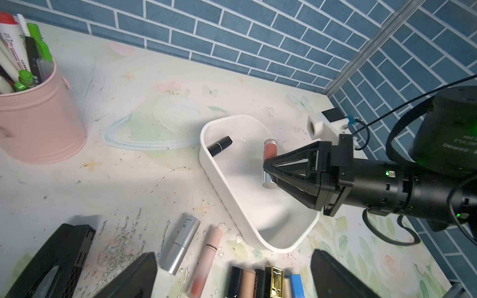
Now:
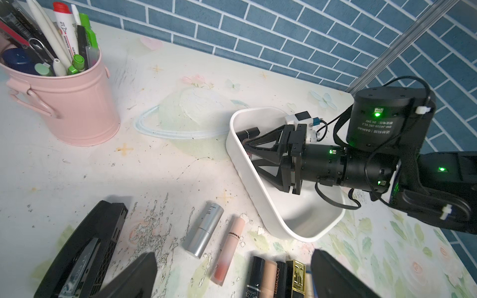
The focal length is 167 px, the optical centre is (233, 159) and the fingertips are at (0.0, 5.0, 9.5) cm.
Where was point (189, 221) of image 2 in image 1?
[164, 236]
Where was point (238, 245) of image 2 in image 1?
[216, 256]
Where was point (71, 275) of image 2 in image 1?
out of view
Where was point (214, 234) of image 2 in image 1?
[191, 247]
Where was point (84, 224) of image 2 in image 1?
[42, 252]
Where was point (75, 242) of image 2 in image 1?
[32, 273]
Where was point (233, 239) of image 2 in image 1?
[211, 251]
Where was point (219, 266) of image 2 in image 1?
[196, 280]
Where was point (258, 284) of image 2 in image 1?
[236, 295]
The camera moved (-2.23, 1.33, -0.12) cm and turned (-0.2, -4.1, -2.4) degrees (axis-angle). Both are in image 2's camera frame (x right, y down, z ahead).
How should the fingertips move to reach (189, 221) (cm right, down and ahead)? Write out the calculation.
Same point in image 1: (164, 236)
Lens distortion: small
Corrected for the turn = (164, 236) rotated by (0.2, 4.1, 2.4) degrees = (175, 231)
Shift in x = 175 - 189 = -14 px
Pixels from centre = 175 - 233 = -58 px
Depth = (focal length * move right - pixels from centre * move ahead) / shift = (167 * (-2.23) - (-58) * (-0.12)) / (-14) = (-372.41 - 6.96) / (-14) = -379.37 / (-14) = 27.1 cm
Right of the camera: about -7.0 cm
Down from the camera: about 9.3 cm
From the fingertips = (right, down, depth) - fingertips = (-7.0, 9.3, 27.1) - (0.0, 5.0, 9.5) = (-7.0, 4.3, 17.6) cm
Between the fingers? no
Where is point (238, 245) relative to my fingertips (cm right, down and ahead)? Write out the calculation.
Same point in image 1: (216, 256)
Lens distortion: small
Corrected for the turn = (216, 256) rotated by (0.2, 4.1, 2.4) degrees = (224, 254)
Shift in x = 224 - 238 = -14 px
Pixels from centre = 224 - 233 = -9 px
Depth = (focal length * move right - pixels from centre * move ahead) / shift = (167 * (-2.23) - (-9) * (-0.12)) / (-14) = (-372.41 - 1.08) / (-14) = -373.49 / (-14) = 26.7 cm
Right of the camera: about 0.9 cm
Down from the camera: about 12.7 cm
From the fingertips = (right, down, depth) - fingertips = (0.9, 12.7, 26.7) - (0.0, 5.0, 9.5) = (0.9, 7.7, 17.2) cm
Between the fingers? no
